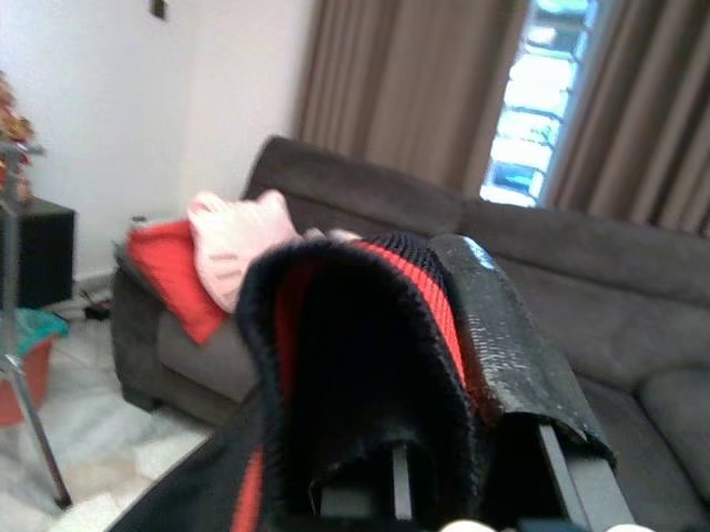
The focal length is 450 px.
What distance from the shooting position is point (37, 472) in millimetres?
962

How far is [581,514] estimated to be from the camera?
2.59 inches

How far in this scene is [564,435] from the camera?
0.073 m

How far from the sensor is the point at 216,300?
103.2cm

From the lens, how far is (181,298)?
1.055 m

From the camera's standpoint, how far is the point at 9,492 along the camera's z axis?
100.6cm

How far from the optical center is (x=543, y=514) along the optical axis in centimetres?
7.0

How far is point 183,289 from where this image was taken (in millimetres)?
1063

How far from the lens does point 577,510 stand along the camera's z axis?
66 mm
